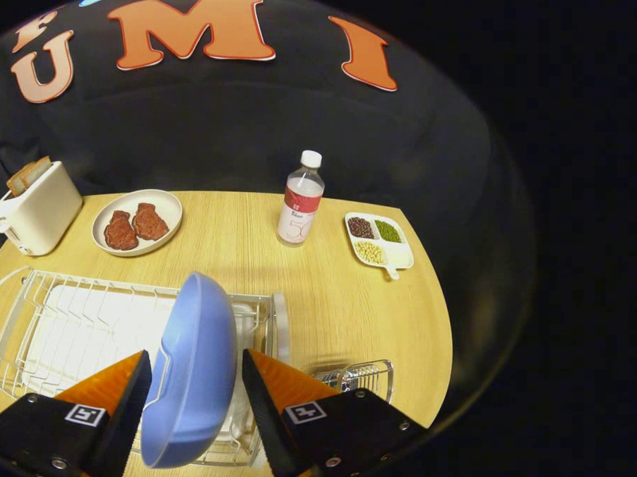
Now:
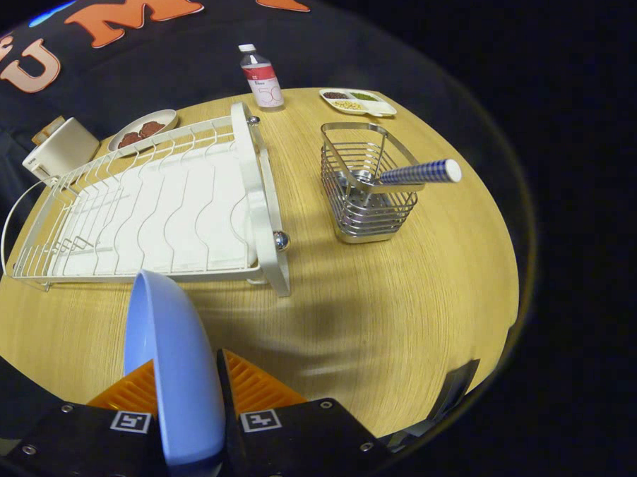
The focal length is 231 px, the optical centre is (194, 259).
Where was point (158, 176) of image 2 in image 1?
[147, 316]
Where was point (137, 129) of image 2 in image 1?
[130, 209]
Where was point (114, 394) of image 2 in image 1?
on the gripper
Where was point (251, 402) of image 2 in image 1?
on the gripper
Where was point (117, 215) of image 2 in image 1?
[96, 349]
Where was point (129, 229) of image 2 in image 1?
hidden
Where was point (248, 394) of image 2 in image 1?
on the gripper
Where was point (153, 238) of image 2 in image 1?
hidden
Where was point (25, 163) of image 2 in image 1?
out of view
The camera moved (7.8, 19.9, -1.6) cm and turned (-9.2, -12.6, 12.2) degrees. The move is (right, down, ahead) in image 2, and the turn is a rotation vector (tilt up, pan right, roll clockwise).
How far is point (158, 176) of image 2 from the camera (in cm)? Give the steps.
Match in image 1: (147, 316)
Lens distortion: too large to triangulate
Estimated depth ≈ 34.9 cm
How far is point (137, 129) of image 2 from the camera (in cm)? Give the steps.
Match in image 1: (130, 209)
Lens distortion: too large to triangulate
Estimated depth ≈ 49.8 cm
